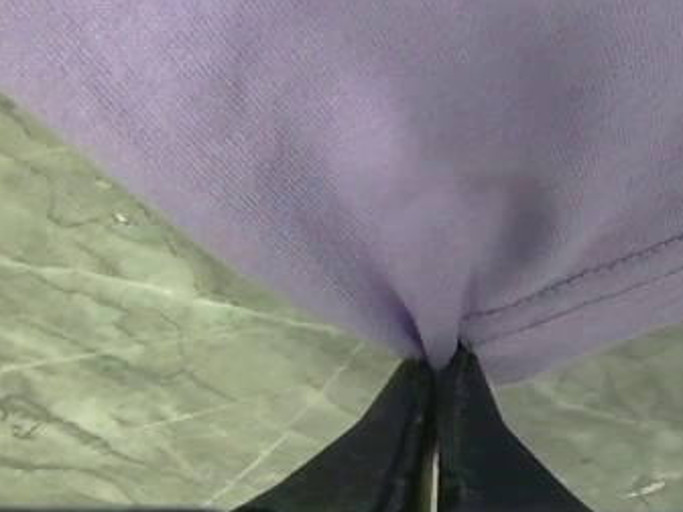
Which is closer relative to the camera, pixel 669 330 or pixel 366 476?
pixel 366 476

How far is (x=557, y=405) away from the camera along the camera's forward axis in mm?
156

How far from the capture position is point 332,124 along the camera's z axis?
11.4cm

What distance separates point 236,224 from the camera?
123 mm

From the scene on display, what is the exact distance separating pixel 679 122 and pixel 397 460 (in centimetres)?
6.3

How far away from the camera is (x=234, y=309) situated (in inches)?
5.52

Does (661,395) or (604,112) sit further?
(661,395)

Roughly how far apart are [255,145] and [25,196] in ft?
0.119

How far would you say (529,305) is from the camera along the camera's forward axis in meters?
0.136

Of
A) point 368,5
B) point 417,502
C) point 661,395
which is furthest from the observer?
point 661,395

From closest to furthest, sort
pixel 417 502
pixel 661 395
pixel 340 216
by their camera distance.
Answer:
pixel 417 502 < pixel 340 216 < pixel 661 395

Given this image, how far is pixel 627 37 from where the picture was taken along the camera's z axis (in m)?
0.103

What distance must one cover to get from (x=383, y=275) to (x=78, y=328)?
54 mm

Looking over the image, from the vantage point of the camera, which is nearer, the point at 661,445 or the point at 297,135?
the point at 297,135

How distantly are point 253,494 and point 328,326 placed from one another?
5.7 cm

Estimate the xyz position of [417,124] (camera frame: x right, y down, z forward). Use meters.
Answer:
(0.011, -0.019, 0.114)

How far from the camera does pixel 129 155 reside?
0.116 m

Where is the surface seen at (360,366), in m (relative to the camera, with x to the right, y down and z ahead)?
(0.004, 0.021, 0.149)

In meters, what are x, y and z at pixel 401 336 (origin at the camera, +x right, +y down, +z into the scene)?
(0.011, 0.014, 0.138)

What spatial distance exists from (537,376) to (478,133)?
5.8 centimetres

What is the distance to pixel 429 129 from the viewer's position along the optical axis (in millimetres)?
114

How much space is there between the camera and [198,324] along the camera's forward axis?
143 mm
